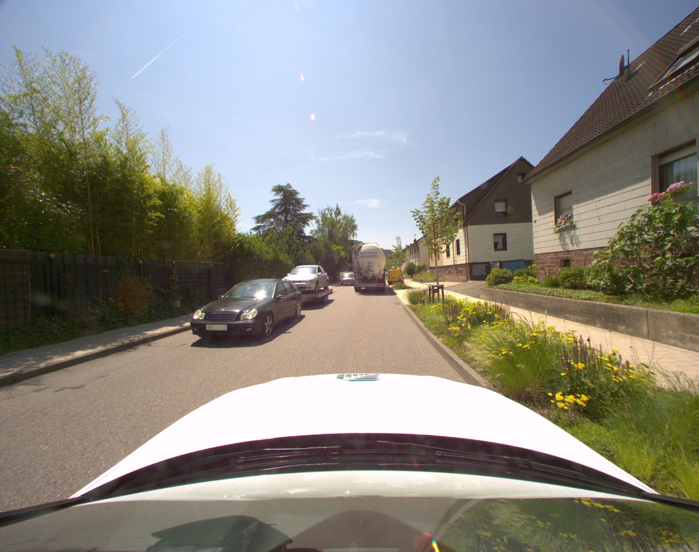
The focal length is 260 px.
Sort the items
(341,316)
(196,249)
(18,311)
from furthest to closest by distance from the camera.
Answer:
(196,249)
(341,316)
(18,311)

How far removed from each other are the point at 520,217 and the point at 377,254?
12678mm

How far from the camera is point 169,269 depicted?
9.36 m

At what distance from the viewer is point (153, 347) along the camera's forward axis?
578 cm

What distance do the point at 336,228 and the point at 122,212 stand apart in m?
49.3

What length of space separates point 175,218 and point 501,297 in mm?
13120

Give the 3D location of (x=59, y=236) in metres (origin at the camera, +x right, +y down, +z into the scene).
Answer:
(-7.11, -0.90, 6.31)

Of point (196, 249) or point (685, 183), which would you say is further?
point (196, 249)

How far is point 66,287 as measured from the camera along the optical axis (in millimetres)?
6256

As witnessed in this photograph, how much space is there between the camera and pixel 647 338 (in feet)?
16.0

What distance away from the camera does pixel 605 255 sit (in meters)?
6.13

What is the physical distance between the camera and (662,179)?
286 inches

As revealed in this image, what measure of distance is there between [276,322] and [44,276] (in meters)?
5.11

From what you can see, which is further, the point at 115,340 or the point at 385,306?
the point at 385,306

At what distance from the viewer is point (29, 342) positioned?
5.35 m

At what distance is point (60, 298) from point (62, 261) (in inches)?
35.0

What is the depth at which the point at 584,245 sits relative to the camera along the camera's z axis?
9812mm

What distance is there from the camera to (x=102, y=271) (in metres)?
7.05

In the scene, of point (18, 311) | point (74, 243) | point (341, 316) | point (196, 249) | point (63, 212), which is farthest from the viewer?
point (196, 249)

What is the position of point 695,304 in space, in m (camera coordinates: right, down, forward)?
(5.73, 0.51, 4.39)

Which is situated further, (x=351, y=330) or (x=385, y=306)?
(x=385, y=306)

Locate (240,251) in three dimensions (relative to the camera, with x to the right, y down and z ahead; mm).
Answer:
(-5754, -1144, 13243)

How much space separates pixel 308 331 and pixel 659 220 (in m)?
8.62
